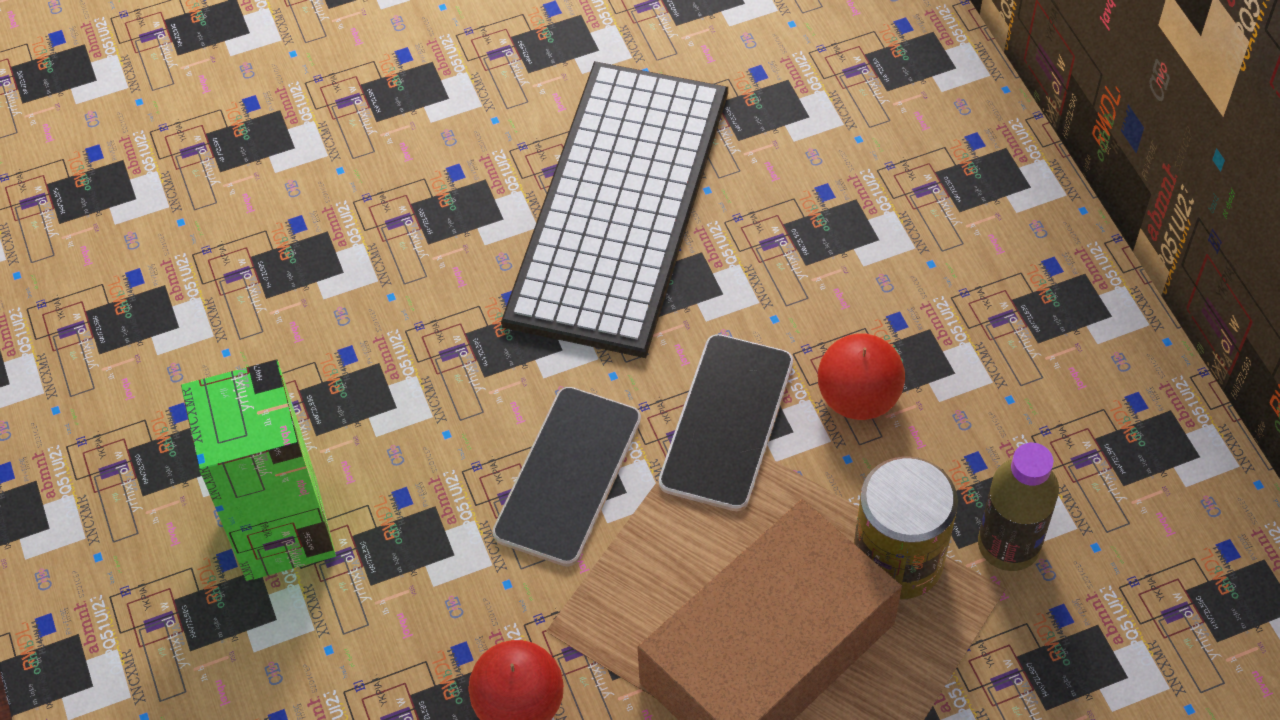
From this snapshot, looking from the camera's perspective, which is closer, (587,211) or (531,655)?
(531,655)

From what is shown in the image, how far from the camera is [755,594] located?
5.152ft

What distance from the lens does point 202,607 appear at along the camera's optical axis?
5.431 feet

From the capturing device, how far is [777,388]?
1741 millimetres

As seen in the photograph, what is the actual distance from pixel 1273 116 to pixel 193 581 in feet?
3.007

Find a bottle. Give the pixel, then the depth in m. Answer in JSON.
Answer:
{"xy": [1019, 509], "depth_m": 1.573}

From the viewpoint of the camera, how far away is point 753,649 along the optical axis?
154.6 centimetres

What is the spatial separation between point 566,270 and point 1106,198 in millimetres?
486

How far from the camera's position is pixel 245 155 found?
1.898 m

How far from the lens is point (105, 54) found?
196.6 centimetres

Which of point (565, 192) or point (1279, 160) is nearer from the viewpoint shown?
point (1279, 160)

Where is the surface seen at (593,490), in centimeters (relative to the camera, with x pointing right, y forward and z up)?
(-3.8, 169.4, -10.8)

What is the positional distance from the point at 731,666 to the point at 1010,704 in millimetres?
230

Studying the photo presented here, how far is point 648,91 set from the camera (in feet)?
6.259

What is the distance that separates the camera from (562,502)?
1.689m

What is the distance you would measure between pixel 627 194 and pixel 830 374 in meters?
0.276

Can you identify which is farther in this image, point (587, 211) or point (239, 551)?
point (587, 211)

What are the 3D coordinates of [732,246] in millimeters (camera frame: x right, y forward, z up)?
(82, 1831, 101)
